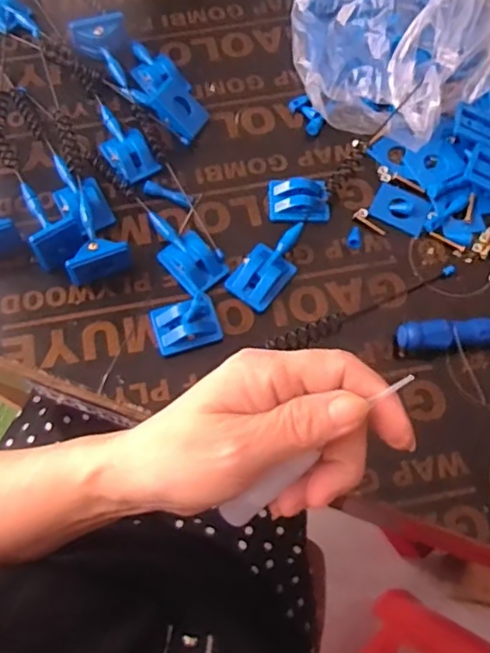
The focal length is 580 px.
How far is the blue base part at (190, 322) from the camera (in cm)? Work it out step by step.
Endpoints: (153, 336), (217, 316)
True span ≈ 4.6 cm
Span in pixels = √((217 − 153)² + (336 − 316)²) = 67 px
Depth = focal length × true span / span in pixels = 580 × 4.6 / 67 = 39.8 cm
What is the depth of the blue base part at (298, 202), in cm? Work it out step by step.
Endpoints: (267, 199), (328, 199)
True span ≈ 4.5 cm
Span in pixels = 328 − 267 = 61 px
Depth = focal length × true span / span in pixels = 580 × 4.5 / 61 = 42.8 cm
